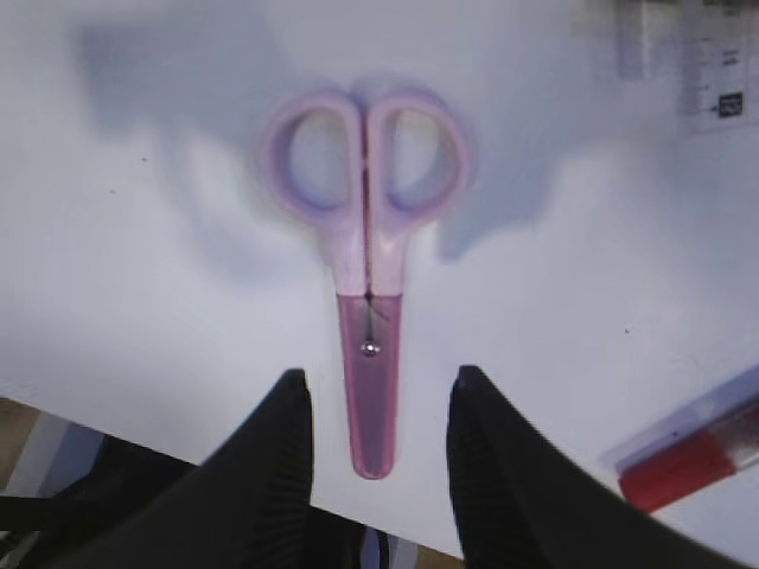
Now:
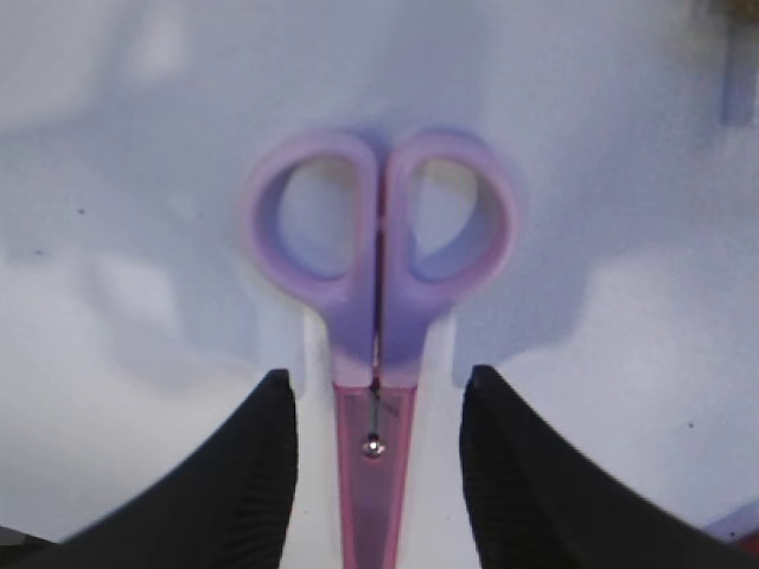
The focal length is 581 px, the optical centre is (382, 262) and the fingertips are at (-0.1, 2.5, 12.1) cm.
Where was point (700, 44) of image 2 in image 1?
[596, 14]
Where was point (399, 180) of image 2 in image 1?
[375, 129]
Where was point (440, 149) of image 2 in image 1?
[405, 104]
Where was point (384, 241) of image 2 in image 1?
[369, 177]
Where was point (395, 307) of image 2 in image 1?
[380, 230]
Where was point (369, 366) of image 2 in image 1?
[363, 278]
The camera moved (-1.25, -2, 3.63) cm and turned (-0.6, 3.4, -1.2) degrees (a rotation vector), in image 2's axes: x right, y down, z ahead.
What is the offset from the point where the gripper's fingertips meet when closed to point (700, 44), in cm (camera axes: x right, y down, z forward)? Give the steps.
Same point in image 1: (596, 14)
Lens distortion: small
Without the rotation = (596, 14) rotated by (0.6, -3.4, 1.2) degrees = (564, 16)
Shift in x = 564 - 700 = -136 px
Pixels from centre = 564 - 382 = 182 px
Depth = (focal length * move right - pixels from centre * move ahead) / shift = (581 * (-1.25) - 182 * 3.63) / (-136) = (-726.25 - 660.66) / (-136) = -1386.91 / (-136) = 10.2 cm
Right of the camera = (x - centre x) * depth / focal length = (700 - 382) * 10.2 / 581 = 5.6 cm
Down from the camera = (y - centre y) * depth / focal length = (44 - 262) * 10.2 / 581 = -3.8 cm
Offset = (right, down, depth) - fingertips = (5.6, -3.8, 10.2) - (-0.1, 2.5, 12.1) = (5.7, -6.3, -1.9) cm
Between the fingers? no
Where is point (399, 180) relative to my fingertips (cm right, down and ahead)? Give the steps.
Same point in image 1: (375, 129)
Lens distortion: small
Without the rotation = (375, 129) rotated by (0.6, -3.4, 1.2) degrees = (343, 122)
Shift in y = 122 - 180 = -58 px
Pixels from centre = 122 - 262 = -140 px
Depth = (focal length * move down - pixels from centre * move ahead) / shift = (581 * (-2) - (-140) * 3.63) / (-58) = (-1162 - (-508.2)) / (-58) = -653.8 / (-58) = 11.3 cm
Right of the camera = (x - centre x) * depth / focal length = (399 - 382) * 11.3 / 581 = 0.3 cm
Down from the camera = (y - centre y) * depth / focal length = (180 - 262) * 11.3 / 581 = -1.6 cm
Offset = (right, down, depth) - fingertips = (0.3, -1.6, 11.3) - (-0.1, 2.5, 12.1) = (0.4, -4.1, -0.8) cm
Between the fingers? no
